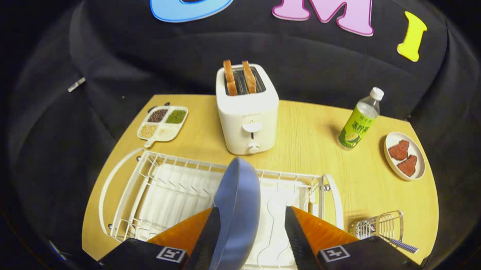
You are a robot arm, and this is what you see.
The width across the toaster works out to 111 mm.
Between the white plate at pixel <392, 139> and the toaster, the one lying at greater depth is the white plate.
